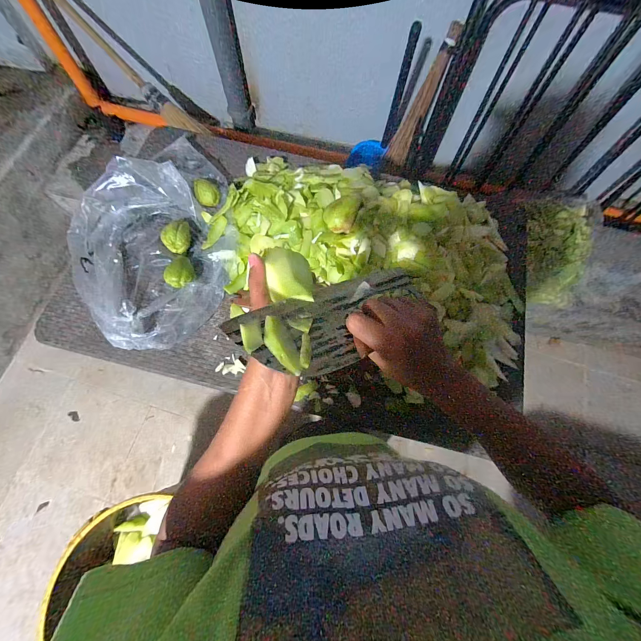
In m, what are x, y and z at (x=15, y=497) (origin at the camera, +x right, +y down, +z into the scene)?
(-1.275, 0.740, 1.167)

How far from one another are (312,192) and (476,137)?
837mm

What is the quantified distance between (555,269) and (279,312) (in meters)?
1.290

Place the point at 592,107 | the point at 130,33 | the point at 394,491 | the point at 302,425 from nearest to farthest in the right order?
1. the point at 394,491
2. the point at 302,425
3. the point at 592,107
4. the point at 130,33

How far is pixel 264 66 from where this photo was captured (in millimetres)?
1183

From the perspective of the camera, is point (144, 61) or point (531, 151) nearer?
point (531, 151)

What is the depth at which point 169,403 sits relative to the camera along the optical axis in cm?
132.1

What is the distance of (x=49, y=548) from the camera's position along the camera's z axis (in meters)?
1.103

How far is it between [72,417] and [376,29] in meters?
2.011

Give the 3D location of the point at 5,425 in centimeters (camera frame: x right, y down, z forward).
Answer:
(-140.7, 47.1, 125.0)

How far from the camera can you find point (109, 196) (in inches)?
27.16

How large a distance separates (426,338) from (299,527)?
1.789 ft

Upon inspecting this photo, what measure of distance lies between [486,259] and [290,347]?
660 mm

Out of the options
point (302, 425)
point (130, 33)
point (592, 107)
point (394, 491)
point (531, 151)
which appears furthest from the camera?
point (130, 33)

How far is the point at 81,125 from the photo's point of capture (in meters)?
1.333

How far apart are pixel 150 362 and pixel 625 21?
59.74 inches

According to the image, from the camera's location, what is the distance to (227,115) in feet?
4.399

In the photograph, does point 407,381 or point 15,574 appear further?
point 15,574

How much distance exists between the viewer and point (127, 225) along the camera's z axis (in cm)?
74.3

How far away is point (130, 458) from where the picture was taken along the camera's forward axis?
1.225 m

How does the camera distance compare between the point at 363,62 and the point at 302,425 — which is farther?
the point at 363,62

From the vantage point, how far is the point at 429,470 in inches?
9.72

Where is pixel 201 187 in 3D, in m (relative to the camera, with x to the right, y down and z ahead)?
(-0.324, -0.365, 0.764)
